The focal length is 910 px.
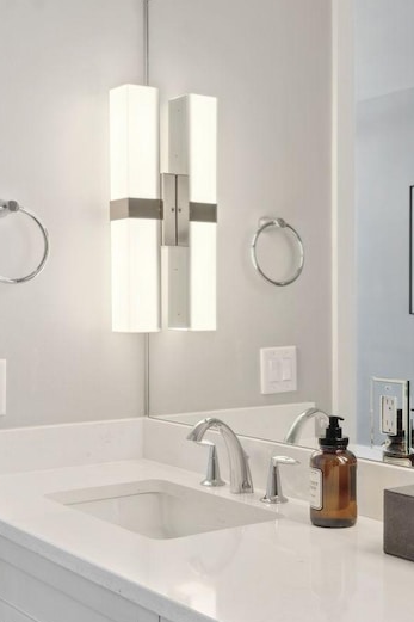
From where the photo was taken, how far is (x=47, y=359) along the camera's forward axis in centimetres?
210

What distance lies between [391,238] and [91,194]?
0.87 metres

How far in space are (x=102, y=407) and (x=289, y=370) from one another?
57 cm

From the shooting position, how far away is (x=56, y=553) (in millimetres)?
1425

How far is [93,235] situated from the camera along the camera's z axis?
218 centimetres

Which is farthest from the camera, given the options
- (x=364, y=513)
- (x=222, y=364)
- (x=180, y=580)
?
(x=222, y=364)

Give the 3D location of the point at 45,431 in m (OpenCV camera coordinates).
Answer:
(-0.37, 0.28, 2.10)

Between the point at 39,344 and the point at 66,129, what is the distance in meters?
0.51

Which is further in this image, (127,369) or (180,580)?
(127,369)

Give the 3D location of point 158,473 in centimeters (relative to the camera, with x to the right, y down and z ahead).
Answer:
(-11, 37, 205)

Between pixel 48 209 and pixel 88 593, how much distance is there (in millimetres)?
1008

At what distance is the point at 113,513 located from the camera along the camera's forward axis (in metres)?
1.95

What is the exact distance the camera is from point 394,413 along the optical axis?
1.56m

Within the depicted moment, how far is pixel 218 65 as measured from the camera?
2.03 meters

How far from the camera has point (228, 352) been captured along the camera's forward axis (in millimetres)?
2017

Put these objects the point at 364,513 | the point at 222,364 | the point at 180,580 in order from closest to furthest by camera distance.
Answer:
the point at 180,580
the point at 364,513
the point at 222,364

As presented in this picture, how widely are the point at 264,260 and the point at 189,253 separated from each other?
272 mm

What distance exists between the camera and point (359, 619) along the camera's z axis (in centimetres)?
107

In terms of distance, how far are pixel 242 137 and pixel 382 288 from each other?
551 mm

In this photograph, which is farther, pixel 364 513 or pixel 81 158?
pixel 81 158

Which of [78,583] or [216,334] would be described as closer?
[78,583]

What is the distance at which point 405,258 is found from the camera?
1.53 meters

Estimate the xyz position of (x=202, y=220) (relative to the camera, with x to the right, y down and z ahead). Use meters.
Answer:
(-0.01, -0.21, 2.08)
